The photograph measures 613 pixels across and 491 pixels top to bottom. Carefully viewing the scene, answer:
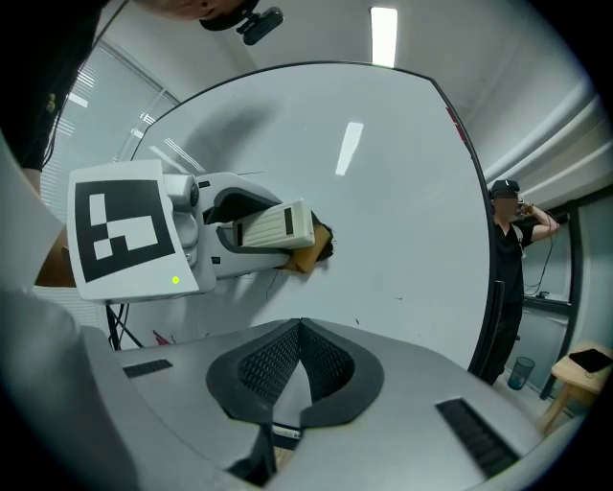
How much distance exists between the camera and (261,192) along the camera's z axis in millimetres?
156

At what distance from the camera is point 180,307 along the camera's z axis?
219 millimetres

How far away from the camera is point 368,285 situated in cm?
17.4

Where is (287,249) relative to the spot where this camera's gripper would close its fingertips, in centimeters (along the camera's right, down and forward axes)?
(-1.4, -4.8, 5.9)

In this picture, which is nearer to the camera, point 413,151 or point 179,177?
point 179,177

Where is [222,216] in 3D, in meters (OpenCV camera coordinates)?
(-0.101, -0.036, 0.160)

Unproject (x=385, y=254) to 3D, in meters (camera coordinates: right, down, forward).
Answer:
(0.103, 0.012, 0.175)

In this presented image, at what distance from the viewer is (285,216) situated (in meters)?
0.152

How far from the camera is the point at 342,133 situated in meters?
0.204

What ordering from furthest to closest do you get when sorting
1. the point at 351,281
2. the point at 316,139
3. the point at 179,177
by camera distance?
1. the point at 316,139
2. the point at 351,281
3. the point at 179,177

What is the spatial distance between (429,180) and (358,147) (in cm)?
12.4

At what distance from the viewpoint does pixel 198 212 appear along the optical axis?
9.9 cm

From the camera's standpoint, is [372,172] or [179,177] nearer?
[179,177]

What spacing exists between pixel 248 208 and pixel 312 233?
0.083m

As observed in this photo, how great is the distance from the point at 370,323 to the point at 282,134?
0.331 metres

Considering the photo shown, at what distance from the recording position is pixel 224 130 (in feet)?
0.809

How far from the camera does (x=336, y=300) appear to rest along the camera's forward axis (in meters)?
0.178

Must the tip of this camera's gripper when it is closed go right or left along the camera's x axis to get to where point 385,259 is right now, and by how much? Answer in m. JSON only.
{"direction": "right", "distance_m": 0.110}

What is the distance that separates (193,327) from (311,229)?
11.10 inches

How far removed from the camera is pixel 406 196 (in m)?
0.178

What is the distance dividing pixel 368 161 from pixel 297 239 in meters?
0.166

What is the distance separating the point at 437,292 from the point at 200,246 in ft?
0.916

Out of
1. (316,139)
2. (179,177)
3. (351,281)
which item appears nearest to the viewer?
(179,177)

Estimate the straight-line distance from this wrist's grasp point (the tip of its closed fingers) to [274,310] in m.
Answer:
0.098

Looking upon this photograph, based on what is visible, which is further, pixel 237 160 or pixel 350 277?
pixel 237 160

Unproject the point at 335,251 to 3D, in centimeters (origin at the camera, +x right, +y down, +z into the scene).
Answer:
(3.8, 0.8, 18.5)

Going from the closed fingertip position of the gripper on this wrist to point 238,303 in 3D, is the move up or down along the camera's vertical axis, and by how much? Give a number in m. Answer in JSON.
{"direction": "down", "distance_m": 0.035}
